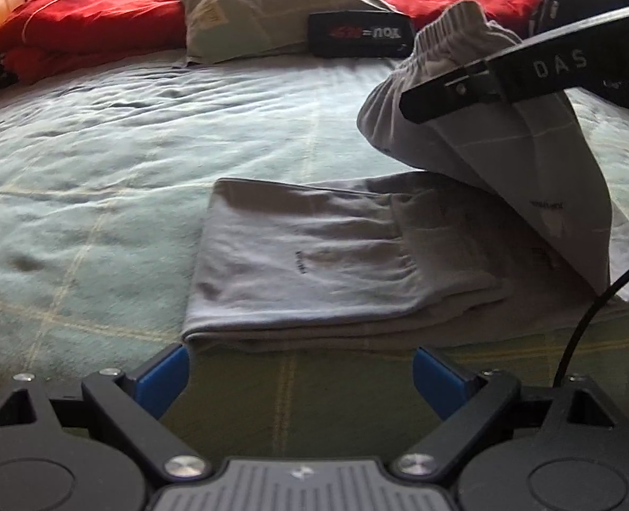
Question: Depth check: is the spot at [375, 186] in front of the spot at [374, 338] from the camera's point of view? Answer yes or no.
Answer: No.

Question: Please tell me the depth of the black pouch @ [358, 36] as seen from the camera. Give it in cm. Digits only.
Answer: 64.8

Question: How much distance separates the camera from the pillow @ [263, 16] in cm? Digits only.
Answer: 64.5

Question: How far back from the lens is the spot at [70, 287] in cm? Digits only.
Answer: 22.8

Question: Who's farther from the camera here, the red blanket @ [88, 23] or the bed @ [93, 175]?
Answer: red blanket

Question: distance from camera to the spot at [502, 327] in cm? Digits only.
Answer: 21.3

